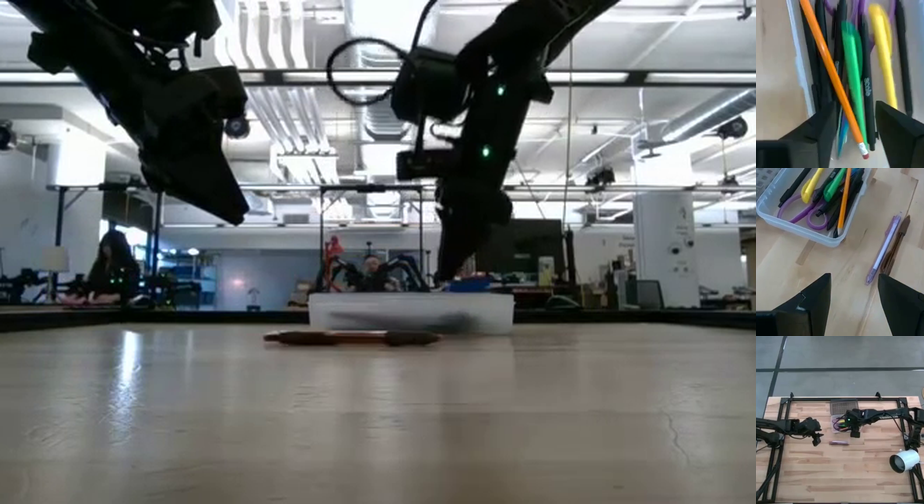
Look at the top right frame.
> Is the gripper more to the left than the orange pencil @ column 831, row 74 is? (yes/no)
no
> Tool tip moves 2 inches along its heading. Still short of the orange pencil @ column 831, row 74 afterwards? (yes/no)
no
